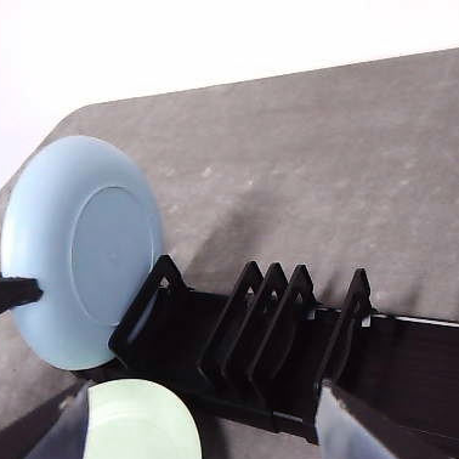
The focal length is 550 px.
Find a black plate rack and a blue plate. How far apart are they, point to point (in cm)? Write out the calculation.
Black plate rack: at (248, 355), depth ~ 40.7 cm
Blue plate: at (83, 231), depth ~ 41.7 cm
Difference in the image plane ~ 15.6 cm
Depth difference = 41.7 - 40.7 = 1.0 cm
Distance = sqrt(difference in the image plane**2 + depth difference**2) = sqrt(15.6**2 + 1.0**2) = 15.6 cm
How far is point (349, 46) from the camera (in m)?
0.722
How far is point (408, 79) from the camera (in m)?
0.654
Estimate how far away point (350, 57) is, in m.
0.732
